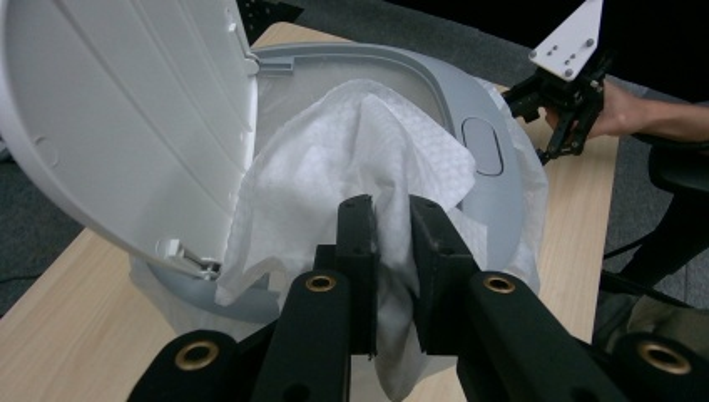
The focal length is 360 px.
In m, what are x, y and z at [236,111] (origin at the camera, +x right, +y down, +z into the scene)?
(-0.075, -0.057, 0.231)

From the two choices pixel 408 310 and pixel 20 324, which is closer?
pixel 408 310

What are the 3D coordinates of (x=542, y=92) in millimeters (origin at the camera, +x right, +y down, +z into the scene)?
(216, -124, 414)

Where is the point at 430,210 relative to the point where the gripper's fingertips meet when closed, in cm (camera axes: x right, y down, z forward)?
(1.0, -0.5, -1.9)

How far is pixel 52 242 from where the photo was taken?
3.941 ft

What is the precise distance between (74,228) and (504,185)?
4.797 ft

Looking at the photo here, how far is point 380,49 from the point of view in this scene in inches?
9.87

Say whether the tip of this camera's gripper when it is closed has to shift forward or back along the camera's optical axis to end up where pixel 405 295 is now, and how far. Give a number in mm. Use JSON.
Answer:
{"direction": "back", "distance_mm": 24}

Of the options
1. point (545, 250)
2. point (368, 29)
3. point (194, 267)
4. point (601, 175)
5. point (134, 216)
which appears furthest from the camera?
point (368, 29)

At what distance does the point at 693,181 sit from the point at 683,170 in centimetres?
1.8

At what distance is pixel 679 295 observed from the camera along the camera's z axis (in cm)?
107.3

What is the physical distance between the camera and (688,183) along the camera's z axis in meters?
0.446

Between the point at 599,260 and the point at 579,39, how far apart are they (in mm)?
252

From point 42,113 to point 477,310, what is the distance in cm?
11.4

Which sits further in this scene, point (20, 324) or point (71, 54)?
point (20, 324)

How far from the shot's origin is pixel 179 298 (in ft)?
0.573

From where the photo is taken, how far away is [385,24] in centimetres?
170.0

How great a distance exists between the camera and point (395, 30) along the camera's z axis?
5.499 ft

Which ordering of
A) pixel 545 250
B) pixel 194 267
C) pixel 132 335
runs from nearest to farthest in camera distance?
pixel 194 267, pixel 132 335, pixel 545 250

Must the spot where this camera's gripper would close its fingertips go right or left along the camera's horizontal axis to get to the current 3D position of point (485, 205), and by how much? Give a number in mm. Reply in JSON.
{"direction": "right", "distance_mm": 58}

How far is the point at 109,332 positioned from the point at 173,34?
374 mm

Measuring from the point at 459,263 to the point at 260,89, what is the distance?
0.227 meters

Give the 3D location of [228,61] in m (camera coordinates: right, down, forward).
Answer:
(-0.077, -0.085, 0.220)

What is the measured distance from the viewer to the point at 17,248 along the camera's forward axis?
119.3 centimetres

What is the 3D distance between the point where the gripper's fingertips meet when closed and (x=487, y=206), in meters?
0.095

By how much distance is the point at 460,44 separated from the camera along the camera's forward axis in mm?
1621

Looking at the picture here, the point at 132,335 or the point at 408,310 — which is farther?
the point at 132,335
